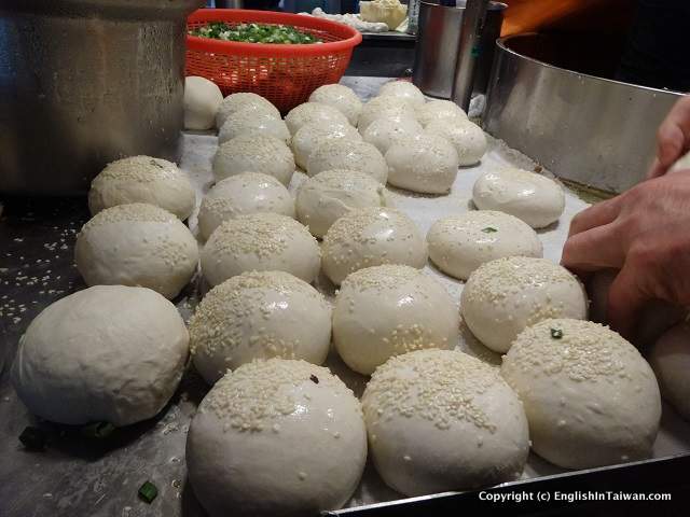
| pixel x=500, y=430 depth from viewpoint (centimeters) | 58.9 |
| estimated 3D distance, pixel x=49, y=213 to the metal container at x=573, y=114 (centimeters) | 63.7 |
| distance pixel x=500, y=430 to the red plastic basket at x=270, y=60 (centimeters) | 68.3 |
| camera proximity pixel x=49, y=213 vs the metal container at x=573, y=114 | pixel x=49, y=213 |
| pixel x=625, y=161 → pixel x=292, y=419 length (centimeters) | 57.5 |
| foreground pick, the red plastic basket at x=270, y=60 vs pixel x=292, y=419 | pixel x=292, y=419 |
